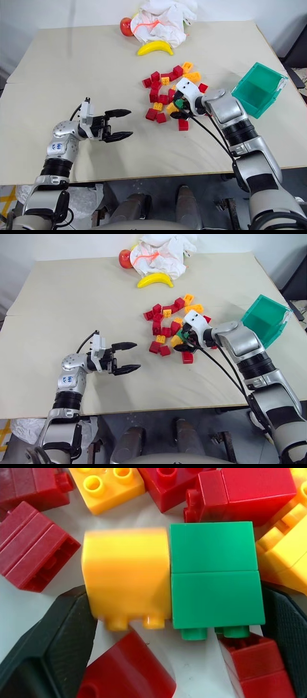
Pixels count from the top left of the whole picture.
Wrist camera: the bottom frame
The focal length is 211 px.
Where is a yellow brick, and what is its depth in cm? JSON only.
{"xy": [127, 576], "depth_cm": 7.8}
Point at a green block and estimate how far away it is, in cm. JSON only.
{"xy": [216, 582], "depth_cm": 7.8}
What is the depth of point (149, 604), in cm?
8.2
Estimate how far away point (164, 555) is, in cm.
7.8
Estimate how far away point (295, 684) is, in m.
0.066
